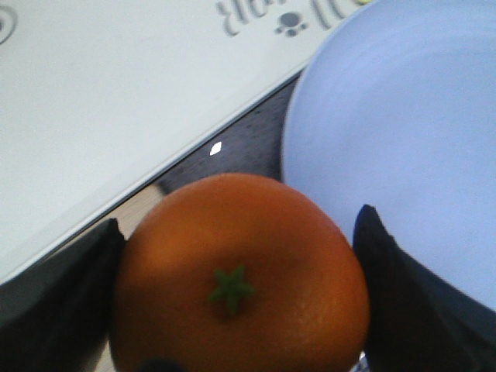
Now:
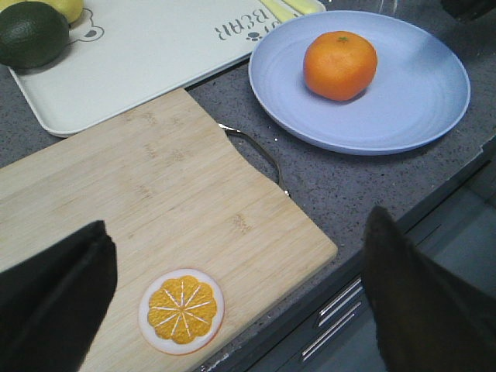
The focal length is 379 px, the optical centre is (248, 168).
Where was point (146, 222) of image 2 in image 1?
out of view
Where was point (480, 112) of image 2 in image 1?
out of view
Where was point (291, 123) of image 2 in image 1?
hidden
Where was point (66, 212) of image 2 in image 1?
out of view
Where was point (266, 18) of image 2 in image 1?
out of view
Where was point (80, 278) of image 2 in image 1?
on the gripper
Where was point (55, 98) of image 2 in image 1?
out of view
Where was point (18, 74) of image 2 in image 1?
out of view
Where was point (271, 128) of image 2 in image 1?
hidden
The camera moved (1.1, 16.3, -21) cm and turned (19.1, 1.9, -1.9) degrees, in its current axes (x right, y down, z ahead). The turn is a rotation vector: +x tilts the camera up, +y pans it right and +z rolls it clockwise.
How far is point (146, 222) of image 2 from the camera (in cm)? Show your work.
Match in image 1: out of view, so can't triangulate
Depth by eye ≈ 30.8 cm
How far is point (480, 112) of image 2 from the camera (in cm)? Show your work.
Match in image 1: out of view, so can't triangulate
Depth by eye ≈ 40.4 cm
